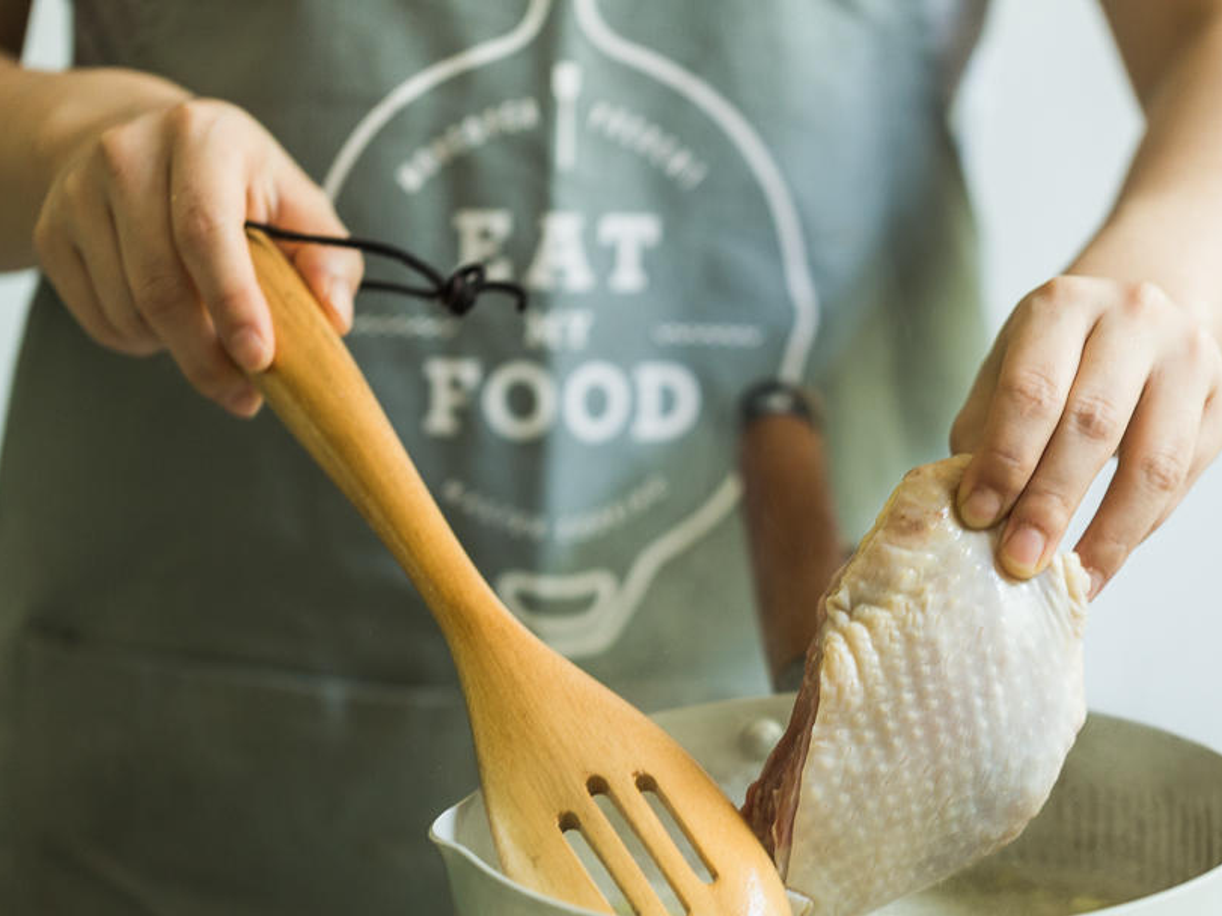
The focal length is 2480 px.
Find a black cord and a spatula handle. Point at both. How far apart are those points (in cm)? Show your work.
Black cord: at (436, 280), depth: about 68.1 cm
Spatula handle: at (357, 443), depth: about 64.7 cm
Gap in the image plane: about 4.9 cm
Depth gap = 68.1 - 64.7 = 3.4 cm
Total distance = sqrt(gap in the image plane^2 + depth gap^2) = sqrt(4.9^2 + 3.4^2) = 6.0 cm
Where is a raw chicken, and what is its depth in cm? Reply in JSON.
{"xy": [921, 708], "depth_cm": 60.2}
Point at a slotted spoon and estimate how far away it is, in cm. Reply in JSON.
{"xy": [519, 674], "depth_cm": 61.4}
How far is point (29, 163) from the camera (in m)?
0.745
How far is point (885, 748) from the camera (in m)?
0.606
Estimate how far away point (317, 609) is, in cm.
86.0
